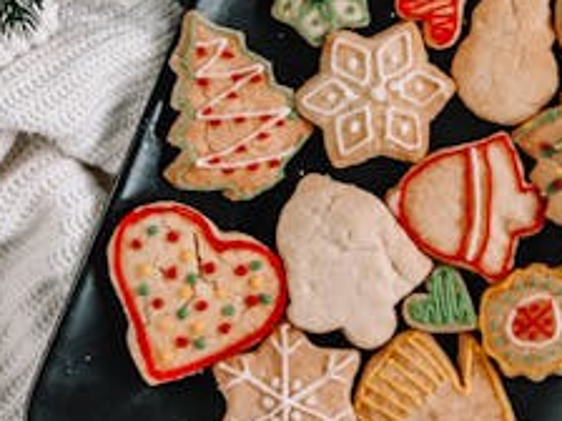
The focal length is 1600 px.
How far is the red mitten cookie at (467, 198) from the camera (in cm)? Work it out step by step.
Opposite edges: (439, 150), (502, 276)
Physical span ≈ 7.5 cm
Apparent span = √((502 - 439)² + (276 - 150)²) = 141 px
Distance from the camera = focal length × physical span / apparent span = 1600 × 7.5 / 141 = 85.1 cm
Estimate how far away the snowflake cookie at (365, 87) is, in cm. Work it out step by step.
Opposite edges: (295, 95), (453, 95)
Physical span ≈ 8.6 cm
Apparent span = 453 - 295 = 158 px
Distance from the camera = focal length × physical span / apparent span = 1600 × 8.6 / 158 = 87.1 cm
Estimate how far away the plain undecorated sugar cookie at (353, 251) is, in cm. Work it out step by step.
Opposite edges: (284, 205), (422, 283)
Physical span ≈ 8.4 cm
Apparent span = √((422 - 284)² + (283 - 205)²) = 159 px
Distance from the camera = focal length × physical span / apparent span = 1600 × 8.4 / 159 = 84.5 cm
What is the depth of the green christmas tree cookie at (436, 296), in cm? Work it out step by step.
Opposite edges: (401, 308), (475, 308)
Physical span ≈ 3.9 cm
Apparent span = 475 - 401 = 74 px
Distance from the camera = focal length × physical span / apparent span = 1600 × 3.9 / 74 = 84.3 cm
